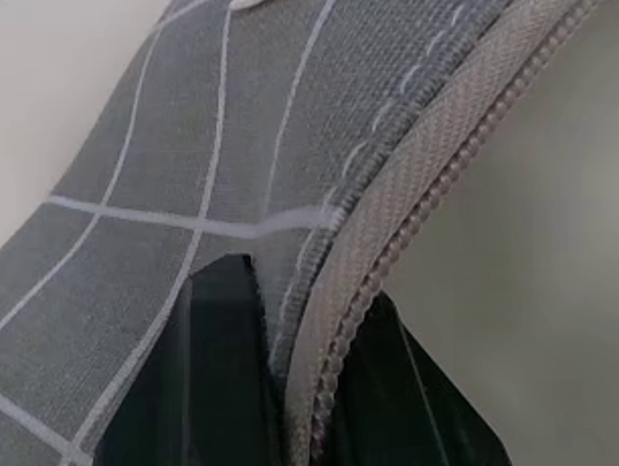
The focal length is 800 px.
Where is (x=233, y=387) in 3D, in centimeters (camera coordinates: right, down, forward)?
(-0.6, 1.2, 6.5)

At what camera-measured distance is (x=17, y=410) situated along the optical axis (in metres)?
0.124

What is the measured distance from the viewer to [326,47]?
9.4cm

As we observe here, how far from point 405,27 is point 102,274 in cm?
7.3

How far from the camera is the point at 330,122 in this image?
3.24 inches

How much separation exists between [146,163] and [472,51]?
0.081 meters

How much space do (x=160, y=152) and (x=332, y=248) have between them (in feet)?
0.250

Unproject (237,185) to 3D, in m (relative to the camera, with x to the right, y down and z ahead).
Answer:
(-0.010, -0.007, 0.111)

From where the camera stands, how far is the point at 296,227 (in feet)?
0.253

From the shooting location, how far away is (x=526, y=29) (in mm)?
74

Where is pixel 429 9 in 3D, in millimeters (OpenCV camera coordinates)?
(12, -22, 82)

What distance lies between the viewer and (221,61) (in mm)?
131

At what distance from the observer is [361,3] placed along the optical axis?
93 millimetres

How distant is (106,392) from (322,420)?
2.20 inches

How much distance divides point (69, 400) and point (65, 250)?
0.036 m

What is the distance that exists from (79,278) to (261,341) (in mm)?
75

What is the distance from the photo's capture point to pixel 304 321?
2.74 inches

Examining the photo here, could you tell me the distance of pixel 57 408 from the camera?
0.118 metres
